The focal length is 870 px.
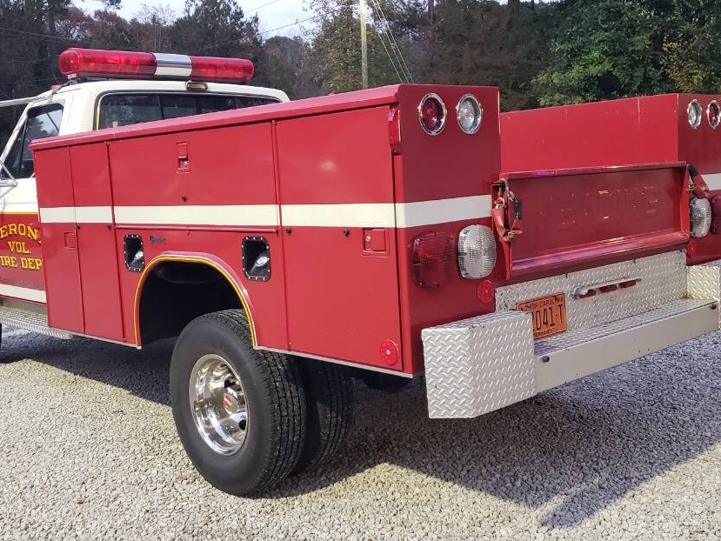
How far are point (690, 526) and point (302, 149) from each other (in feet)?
7.44

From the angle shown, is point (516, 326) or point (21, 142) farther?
point (21, 142)

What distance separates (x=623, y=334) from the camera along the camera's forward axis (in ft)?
13.1

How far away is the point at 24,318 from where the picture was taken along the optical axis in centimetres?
592

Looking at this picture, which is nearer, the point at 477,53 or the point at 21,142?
the point at 21,142

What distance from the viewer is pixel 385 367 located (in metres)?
3.40

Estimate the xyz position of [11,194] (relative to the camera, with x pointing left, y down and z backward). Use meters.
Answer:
(2.42, -0.53, -5.93)

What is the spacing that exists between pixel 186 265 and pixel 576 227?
6.58 ft

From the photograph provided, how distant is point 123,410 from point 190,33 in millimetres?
52621

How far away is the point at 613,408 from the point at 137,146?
3.21 meters

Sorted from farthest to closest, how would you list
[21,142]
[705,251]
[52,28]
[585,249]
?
[52,28], [21,142], [705,251], [585,249]

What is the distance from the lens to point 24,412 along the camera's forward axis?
573 cm

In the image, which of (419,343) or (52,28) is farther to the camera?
(52,28)

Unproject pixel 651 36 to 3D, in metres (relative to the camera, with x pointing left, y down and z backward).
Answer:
(-10.48, -8.41, -31.50)

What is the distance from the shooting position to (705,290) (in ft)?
15.6

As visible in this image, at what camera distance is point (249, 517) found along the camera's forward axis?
13.0ft

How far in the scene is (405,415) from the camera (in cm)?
534

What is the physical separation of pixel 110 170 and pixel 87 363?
2.98 metres

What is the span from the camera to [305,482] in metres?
4.33

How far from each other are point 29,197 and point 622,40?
2890cm

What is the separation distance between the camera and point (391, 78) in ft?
132

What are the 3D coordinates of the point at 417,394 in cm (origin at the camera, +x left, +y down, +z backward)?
(-37, 82, -574)

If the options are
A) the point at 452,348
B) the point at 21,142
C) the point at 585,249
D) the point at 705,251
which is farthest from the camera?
the point at 21,142
